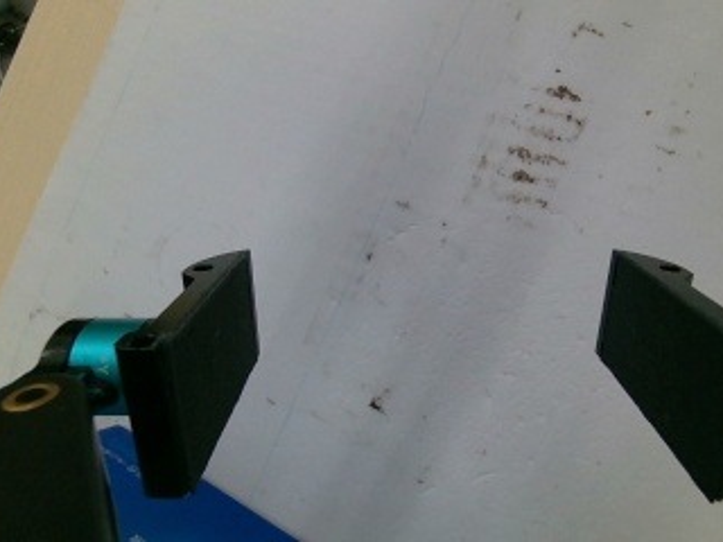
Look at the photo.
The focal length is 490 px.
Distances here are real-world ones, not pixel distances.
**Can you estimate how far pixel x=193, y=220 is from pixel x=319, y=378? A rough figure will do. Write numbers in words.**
One hundred fifteen millimetres.

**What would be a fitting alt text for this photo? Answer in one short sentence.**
Two black gripper fingers hover over a white surface with dark brown marks.

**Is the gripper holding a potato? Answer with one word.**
No

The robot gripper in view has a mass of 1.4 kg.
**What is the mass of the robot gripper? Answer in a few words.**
1.4 kg

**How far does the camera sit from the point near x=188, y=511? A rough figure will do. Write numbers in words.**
Two hundred forty-two millimetres.

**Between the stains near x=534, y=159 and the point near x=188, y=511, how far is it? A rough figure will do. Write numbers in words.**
Two hundred forty-one millimetres.

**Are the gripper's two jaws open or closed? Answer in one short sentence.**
The gripper's jaws are wide open.

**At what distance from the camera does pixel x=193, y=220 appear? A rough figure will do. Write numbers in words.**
Two hundred eighty-two millimetres.

